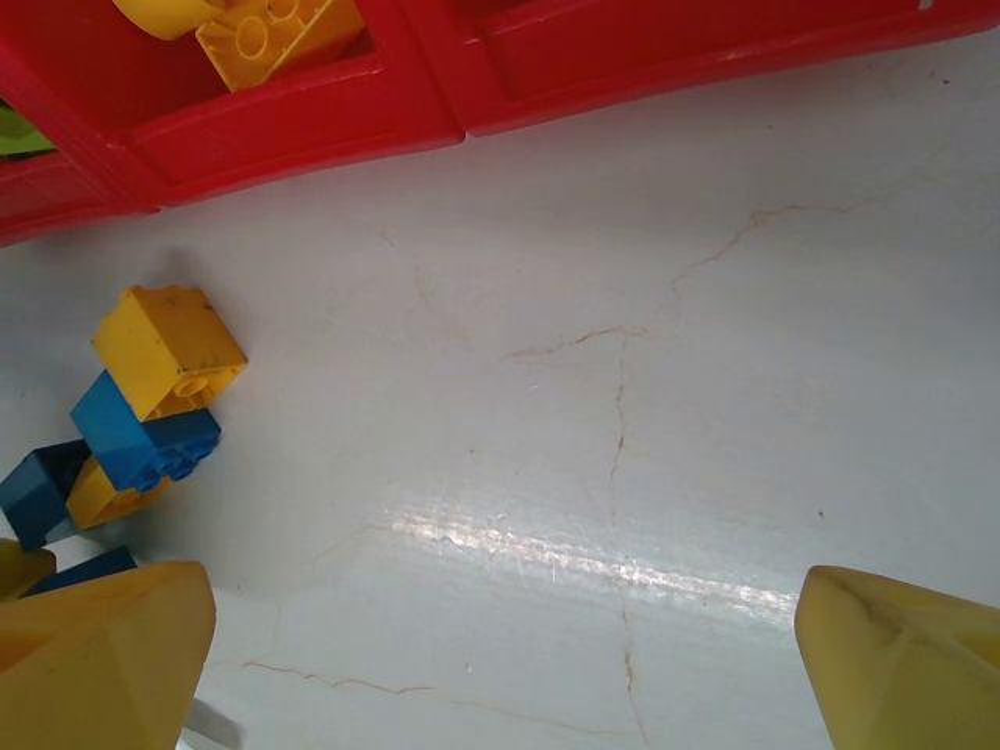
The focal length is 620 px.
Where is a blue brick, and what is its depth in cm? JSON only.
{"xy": [136, 453], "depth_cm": 23.0}
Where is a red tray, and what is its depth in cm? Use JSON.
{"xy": [516, 63], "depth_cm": 14.7}
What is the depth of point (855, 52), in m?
0.132
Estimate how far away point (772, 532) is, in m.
0.178
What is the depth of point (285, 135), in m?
0.178
